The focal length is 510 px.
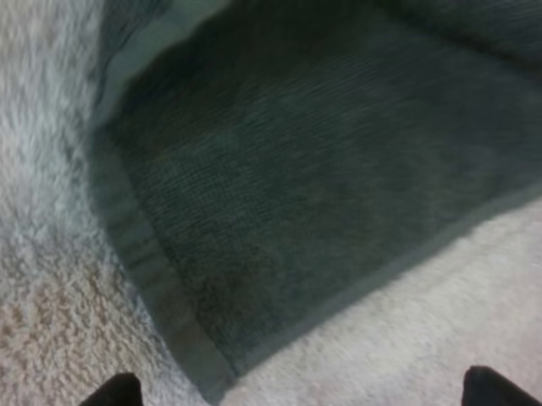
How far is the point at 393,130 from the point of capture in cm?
13.7

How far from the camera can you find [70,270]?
0.15 meters

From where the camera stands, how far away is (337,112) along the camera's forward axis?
129mm

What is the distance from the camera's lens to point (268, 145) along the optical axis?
160mm

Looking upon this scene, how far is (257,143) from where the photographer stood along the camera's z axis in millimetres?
159

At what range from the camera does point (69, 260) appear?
0.15m

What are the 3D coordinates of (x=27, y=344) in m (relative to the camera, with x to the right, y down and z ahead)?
(-0.071, 0.037, 0.145)

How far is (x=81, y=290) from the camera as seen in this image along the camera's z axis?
0.15 metres

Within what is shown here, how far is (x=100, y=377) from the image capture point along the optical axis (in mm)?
157

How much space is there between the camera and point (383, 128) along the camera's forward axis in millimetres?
136
